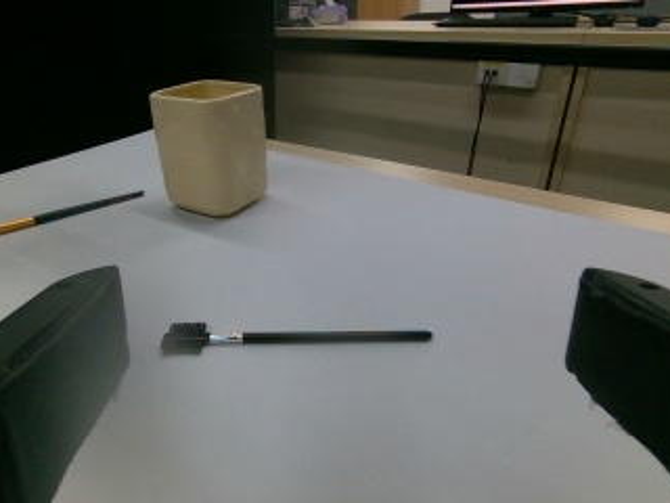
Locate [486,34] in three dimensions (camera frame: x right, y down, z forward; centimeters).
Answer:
(37.8, -54.4, 116.1)

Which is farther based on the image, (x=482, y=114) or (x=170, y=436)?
(x=482, y=114)

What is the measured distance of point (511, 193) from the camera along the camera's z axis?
0.52 meters

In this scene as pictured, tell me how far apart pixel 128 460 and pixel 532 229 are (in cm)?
35.3

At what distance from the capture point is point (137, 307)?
304 millimetres

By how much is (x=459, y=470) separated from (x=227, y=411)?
0.371ft

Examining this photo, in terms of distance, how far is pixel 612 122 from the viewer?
1326 millimetres

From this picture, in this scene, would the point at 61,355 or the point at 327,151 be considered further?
the point at 327,151

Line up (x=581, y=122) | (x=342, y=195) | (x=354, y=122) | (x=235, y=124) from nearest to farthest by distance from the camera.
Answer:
(x=235, y=124) < (x=342, y=195) < (x=581, y=122) < (x=354, y=122)

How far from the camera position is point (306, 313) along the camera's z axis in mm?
300

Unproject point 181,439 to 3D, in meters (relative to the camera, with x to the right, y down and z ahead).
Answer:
(-0.074, 0.090, 0.214)

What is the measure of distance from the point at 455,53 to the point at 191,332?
1043mm

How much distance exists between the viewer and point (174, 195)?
42.9 cm

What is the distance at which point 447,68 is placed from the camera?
1.45 meters

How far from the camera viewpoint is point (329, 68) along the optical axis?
162.1 cm

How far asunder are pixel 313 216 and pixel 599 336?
1.167 feet

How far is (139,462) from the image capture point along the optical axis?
0.664 ft

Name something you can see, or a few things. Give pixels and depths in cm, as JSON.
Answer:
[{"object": "gold-ferrule brush", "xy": [55, 216], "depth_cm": 42.3}, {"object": "cup", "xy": [212, 147], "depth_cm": 38.3}, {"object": "black brush", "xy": [302, 338], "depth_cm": 27.5}]
